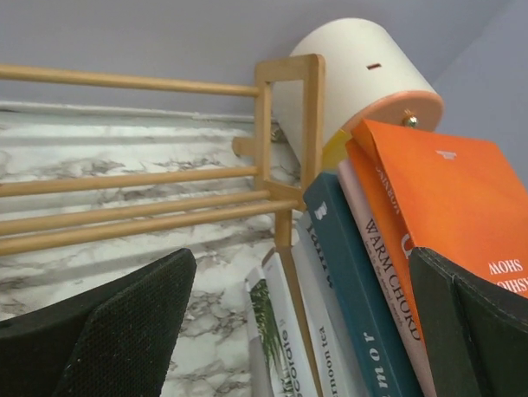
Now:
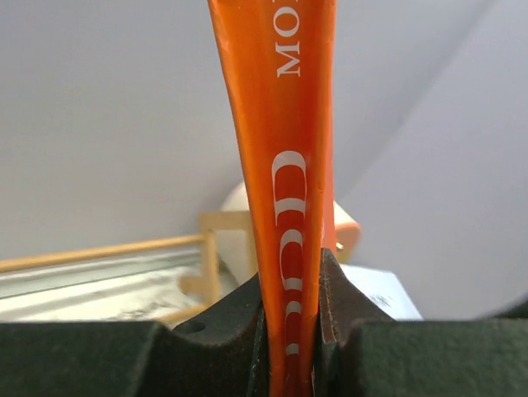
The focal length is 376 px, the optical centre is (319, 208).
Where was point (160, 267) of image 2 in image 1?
[216, 126]
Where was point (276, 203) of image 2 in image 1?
moved
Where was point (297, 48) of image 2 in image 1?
out of view
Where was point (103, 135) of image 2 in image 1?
out of view
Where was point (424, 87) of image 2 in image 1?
out of view
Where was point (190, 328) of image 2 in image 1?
on the gripper
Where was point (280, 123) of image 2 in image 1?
moved
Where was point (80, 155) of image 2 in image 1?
out of view
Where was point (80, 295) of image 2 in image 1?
[130, 137]
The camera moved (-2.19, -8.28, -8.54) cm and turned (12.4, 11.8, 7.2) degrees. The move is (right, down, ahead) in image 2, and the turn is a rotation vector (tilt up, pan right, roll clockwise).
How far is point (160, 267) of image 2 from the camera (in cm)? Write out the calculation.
Same point in image 1: (216, 126)
Lens distortion: small
Corrected for the turn = (216, 126) rotated by (-12.4, -11.8, -7.2) degrees = (124, 225)
Shift in y = 225 - 267 = -42 px
Pixels from centre = 225 - 208 = 17 px
Depth = (focal length · move down - pixels from centre · move ahead) / shift = (376 · (-8.28) - 17 · (-8.54)) / (-42) = (-3113.28 - (-145.18)) / (-42) = -2968.1 / (-42) = 70.7 cm
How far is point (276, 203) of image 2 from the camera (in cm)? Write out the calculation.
Same point in image 1: it moved, so can't triangulate
Depth by eye ≈ 8.2 cm
